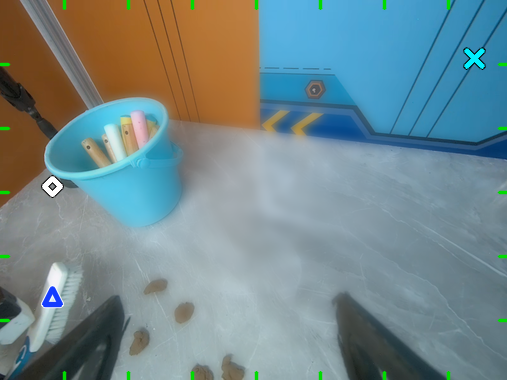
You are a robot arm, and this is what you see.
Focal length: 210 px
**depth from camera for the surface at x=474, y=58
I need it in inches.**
16.5 inches

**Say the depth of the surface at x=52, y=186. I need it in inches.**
20.3 inches

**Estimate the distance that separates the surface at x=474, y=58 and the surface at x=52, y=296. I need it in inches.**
28.8 inches

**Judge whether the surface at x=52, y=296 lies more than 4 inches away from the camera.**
yes

